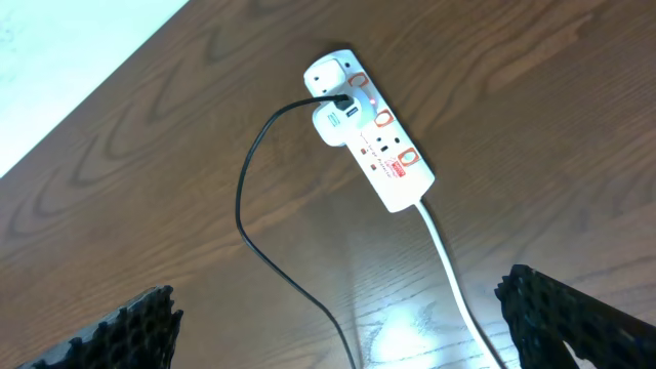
**Question:** Estimate the camera's range to the spot at x=492, y=44. A rough figure will do.
**Answer:** about 372 millimeters

**Question:** Could you check if the spot at x=109, y=60 is closer to the camera than 800 millimeters?
**Answer:** yep

**Question:** How much distance separates the camera from the spot at x=19, y=158? A rough figure will do.
**Answer:** about 607 millimeters

**Question:** Between the spot at x=318, y=250 and the spot at x=140, y=156, what's the distance? A rough figure will do.
**Answer:** about 322 millimeters

